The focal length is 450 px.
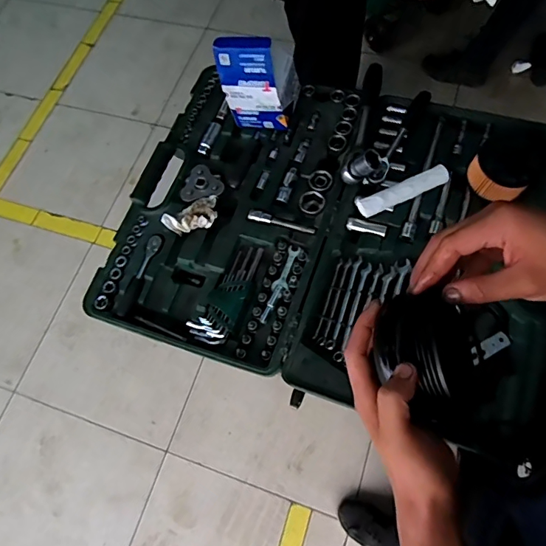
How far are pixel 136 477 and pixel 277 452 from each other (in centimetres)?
46.4

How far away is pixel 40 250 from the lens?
5.778ft

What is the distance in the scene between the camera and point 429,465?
1.069 feet

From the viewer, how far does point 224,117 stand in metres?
0.840

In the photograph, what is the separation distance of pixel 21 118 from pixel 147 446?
1579mm

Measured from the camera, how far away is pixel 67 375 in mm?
1549

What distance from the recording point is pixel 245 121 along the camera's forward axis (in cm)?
80.2

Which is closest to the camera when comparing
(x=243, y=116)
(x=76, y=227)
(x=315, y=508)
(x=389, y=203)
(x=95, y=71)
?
(x=389, y=203)

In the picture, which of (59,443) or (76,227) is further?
(76,227)

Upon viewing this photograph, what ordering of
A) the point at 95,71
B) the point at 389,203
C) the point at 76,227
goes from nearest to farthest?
the point at 389,203 < the point at 76,227 < the point at 95,71

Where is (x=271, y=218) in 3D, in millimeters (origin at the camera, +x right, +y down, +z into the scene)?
(-2, -90, 746)

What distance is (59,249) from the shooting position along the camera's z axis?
175.0 centimetres

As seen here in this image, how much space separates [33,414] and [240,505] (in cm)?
76.0

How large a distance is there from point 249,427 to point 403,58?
1.649 m

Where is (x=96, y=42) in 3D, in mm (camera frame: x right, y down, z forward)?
(-831, -1084, 2119)

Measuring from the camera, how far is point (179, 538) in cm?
137.0

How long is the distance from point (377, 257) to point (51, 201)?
1.726 metres

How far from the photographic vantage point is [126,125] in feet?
6.506

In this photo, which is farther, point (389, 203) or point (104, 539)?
point (104, 539)

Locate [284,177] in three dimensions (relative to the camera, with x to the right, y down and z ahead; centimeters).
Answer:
(1.9, -16.3, 76.6)

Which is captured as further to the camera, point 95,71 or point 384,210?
point 95,71

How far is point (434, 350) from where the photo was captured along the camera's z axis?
0.641 m

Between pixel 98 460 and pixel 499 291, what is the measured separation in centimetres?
149.1
